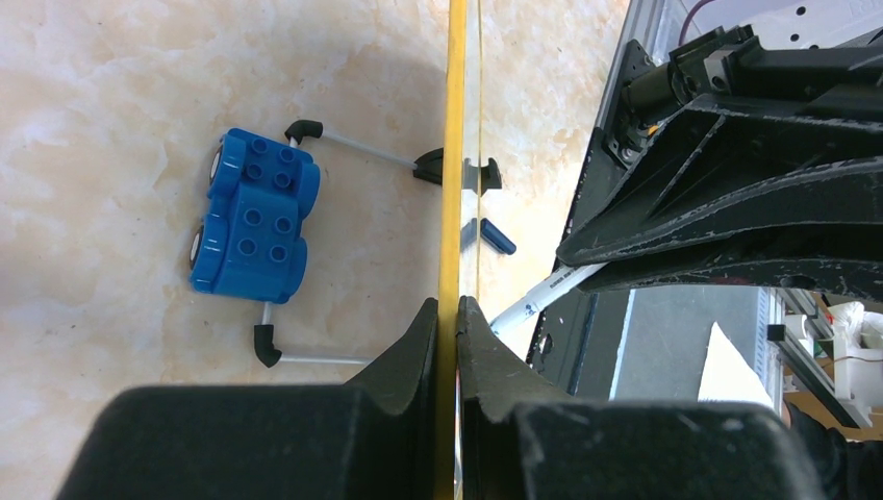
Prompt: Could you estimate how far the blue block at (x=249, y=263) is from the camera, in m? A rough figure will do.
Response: about 0.23 m

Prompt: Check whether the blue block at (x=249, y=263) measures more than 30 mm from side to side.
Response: yes

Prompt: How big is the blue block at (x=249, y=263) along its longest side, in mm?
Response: about 92 mm

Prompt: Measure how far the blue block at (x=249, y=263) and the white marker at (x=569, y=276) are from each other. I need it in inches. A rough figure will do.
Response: about 6 in

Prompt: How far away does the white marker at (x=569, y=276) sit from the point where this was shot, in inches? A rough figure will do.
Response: about 7 in

